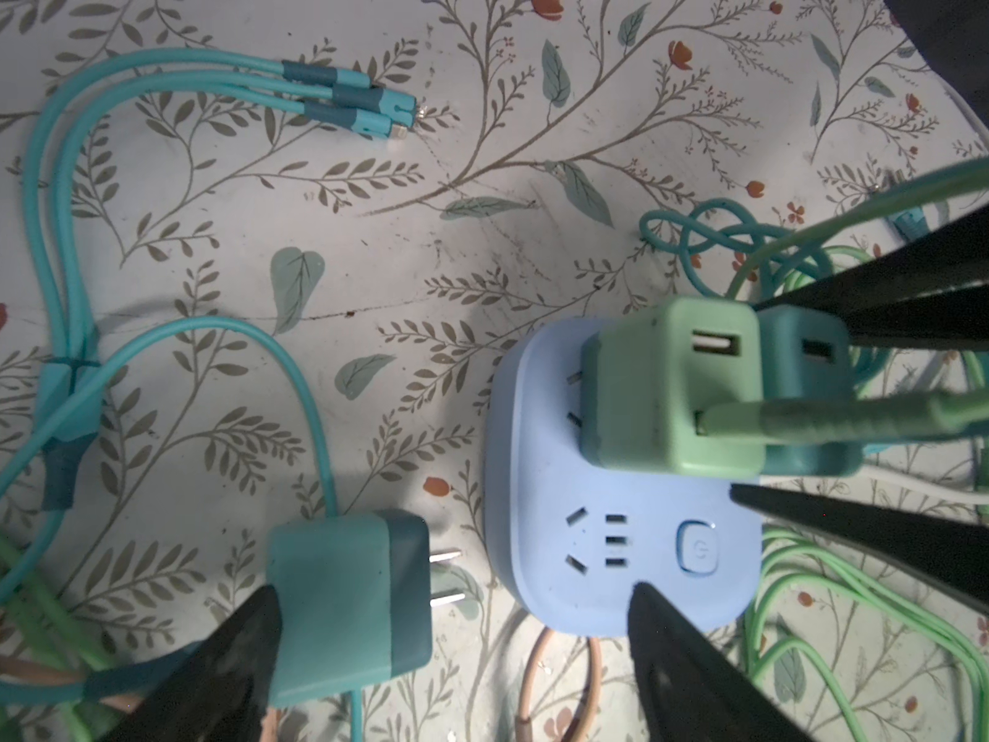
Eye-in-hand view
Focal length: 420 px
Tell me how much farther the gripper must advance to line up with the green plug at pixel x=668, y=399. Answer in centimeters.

2.1 cm.

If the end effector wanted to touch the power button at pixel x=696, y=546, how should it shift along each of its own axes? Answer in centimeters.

8.4 cm right; 2.6 cm down; 4.0 cm forward.

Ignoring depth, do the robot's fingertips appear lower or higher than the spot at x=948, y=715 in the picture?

Higher.

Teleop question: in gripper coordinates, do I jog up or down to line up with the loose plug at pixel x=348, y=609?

Down.

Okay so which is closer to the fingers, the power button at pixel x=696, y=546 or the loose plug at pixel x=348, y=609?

The loose plug.

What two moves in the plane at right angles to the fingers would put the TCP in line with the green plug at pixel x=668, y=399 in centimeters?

5.1 cm right; 3.9 cm up.

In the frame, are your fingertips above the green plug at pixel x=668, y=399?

No.

